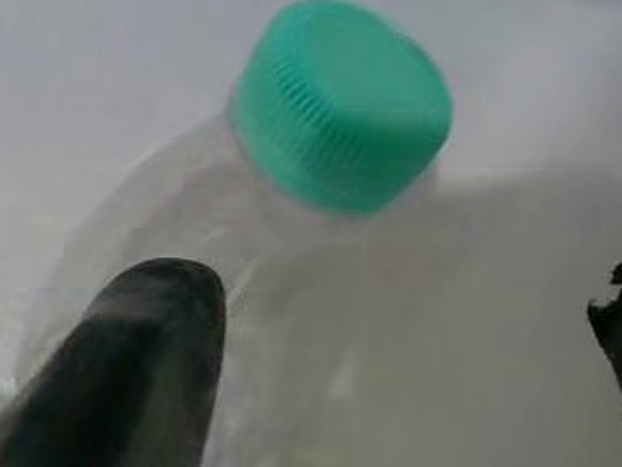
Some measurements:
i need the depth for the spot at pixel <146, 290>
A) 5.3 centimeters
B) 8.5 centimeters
B
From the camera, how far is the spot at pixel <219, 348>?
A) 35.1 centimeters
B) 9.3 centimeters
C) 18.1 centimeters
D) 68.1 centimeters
B
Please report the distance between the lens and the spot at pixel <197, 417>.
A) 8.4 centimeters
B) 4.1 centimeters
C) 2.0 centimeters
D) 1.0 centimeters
A
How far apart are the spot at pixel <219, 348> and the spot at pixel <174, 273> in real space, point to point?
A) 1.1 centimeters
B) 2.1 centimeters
A
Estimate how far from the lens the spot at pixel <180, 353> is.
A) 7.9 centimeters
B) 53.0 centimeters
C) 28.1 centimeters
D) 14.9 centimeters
A
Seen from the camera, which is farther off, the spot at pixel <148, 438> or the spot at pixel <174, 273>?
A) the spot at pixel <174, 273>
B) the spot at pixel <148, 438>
A
